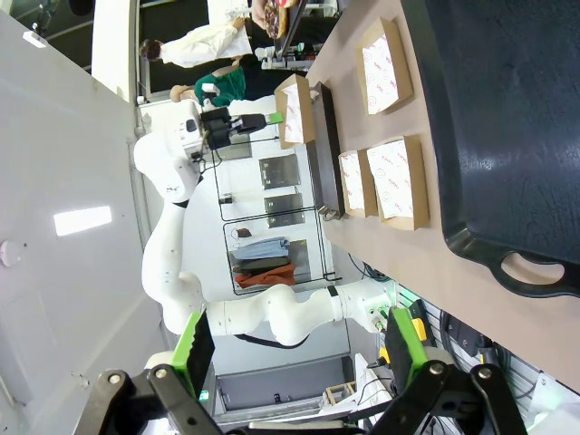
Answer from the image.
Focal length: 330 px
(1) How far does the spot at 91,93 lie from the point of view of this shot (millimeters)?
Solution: 2882 mm
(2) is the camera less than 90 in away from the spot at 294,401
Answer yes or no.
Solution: no
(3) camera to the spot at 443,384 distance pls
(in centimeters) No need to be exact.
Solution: 8 cm
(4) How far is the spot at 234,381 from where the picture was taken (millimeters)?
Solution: 4275 mm
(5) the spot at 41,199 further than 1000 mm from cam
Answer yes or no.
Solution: yes
